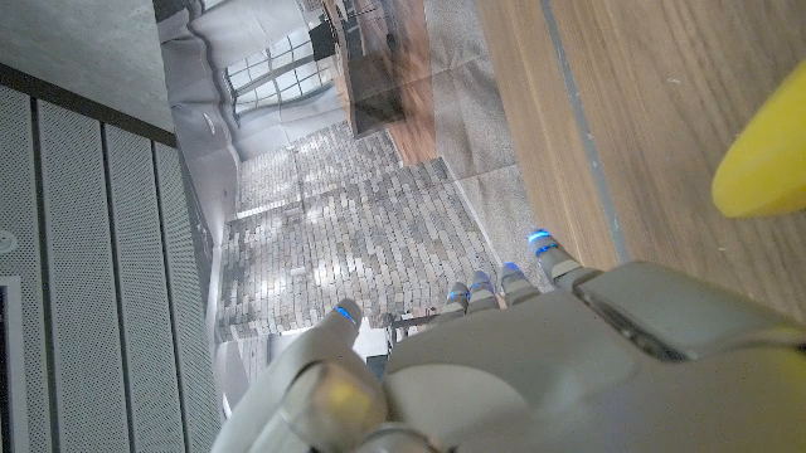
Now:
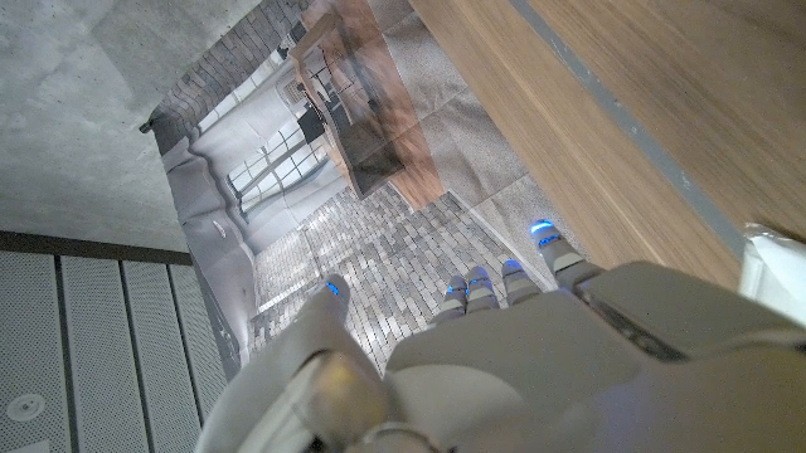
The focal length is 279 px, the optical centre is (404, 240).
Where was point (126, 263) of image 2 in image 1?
[108, 127]
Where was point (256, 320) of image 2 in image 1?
[233, 224]
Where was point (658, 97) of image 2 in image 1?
[615, 143]
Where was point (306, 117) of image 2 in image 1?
[319, 31]
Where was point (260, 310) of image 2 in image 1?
[238, 216]
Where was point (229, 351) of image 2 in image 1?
[203, 246]
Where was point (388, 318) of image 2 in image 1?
[356, 259]
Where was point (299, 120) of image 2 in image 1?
[310, 31]
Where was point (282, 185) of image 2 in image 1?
[281, 98]
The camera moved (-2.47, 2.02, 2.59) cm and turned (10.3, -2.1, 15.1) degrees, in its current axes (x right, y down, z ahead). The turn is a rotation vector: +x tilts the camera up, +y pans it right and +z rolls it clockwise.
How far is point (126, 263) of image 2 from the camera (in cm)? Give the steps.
In image 1: (108, 127)
Lens distortion: small, but non-square pixels can throw off triangulation
Depth ≈ 131.3 cm
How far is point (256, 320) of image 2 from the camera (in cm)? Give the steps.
In image 1: (233, 224)
Lens distortion: small
With the camera's turn undone = (233, 224) rotated by (-10.3, 2.1, -15.1) degrees = (252, 318)
Parallax in x = 252 - 256 = -4 px, too small to triangulate
Depth ≈ 68.8 cm
